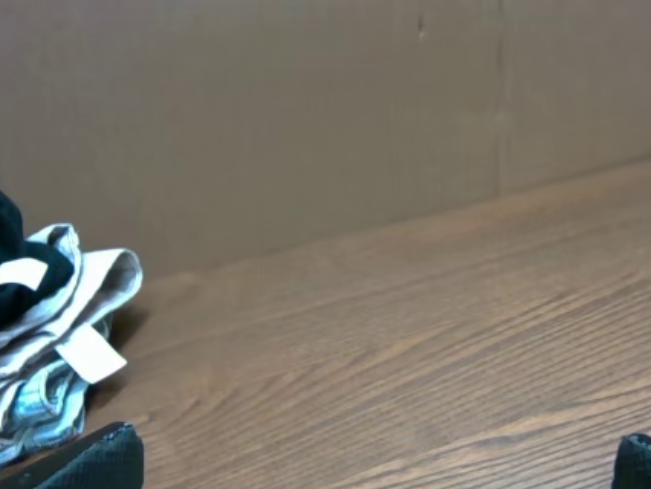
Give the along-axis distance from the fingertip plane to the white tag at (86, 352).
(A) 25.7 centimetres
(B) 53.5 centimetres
A
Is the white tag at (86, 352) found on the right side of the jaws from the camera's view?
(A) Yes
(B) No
B
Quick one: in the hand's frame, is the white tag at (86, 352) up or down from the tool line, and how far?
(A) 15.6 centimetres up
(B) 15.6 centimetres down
B
